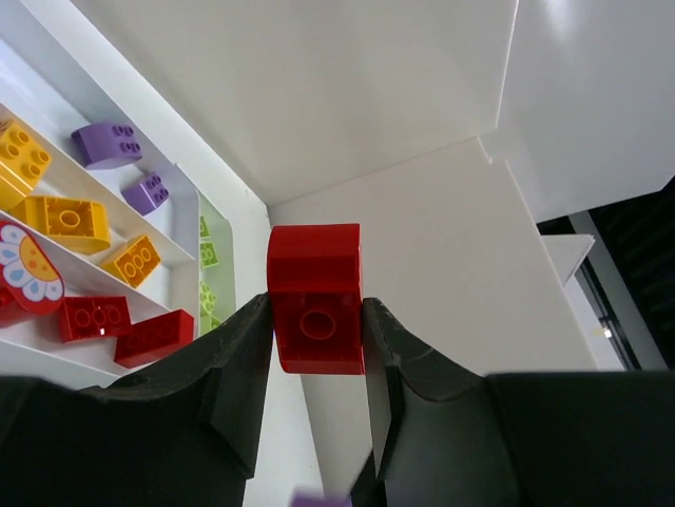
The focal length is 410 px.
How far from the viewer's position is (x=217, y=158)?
0.733 m

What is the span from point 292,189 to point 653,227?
2.846 meters

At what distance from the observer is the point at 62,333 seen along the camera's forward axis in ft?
0.925

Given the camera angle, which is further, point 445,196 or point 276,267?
point 445,196

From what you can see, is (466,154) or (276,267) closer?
(276,267)

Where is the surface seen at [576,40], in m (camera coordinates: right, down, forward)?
(0.431, -0.398, 0.743)

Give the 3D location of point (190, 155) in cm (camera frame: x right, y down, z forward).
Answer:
(-22.6, -15.6, 62.2)

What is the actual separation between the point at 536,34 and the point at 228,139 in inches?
22.42

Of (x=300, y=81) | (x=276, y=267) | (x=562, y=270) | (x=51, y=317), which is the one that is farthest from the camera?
(x=562, y=270)

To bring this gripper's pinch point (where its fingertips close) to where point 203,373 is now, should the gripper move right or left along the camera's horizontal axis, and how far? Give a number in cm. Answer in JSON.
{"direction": "left", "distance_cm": 2.0}

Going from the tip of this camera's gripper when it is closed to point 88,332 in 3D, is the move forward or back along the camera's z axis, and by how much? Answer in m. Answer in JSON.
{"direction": "forward", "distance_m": 0.151}

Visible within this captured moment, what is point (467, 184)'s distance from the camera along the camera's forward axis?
89.1 centimetres

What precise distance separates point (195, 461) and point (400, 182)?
2.967 feet

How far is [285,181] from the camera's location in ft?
2.965

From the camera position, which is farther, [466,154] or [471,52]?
[466,154]

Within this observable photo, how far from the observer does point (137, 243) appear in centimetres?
38.1

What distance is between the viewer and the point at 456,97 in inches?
30.28

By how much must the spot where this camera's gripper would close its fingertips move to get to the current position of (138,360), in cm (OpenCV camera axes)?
(-16.2, 6.8, 19.3)

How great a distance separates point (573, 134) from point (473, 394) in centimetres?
116.2

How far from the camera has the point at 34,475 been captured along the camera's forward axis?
3.6 cm

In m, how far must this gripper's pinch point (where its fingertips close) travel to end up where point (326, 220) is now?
0.808

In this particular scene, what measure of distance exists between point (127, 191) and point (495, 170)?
0.732 metres

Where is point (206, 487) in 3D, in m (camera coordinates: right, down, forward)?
(-0.024, 0.041, 0.073)

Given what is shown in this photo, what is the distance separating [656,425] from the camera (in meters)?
0.031

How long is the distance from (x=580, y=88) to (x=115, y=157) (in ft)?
2.966

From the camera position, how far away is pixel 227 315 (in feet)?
1.669

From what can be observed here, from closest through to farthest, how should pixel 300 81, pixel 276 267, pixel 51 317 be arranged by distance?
pixel 276 267, pixel 51 317, pixel 300 81
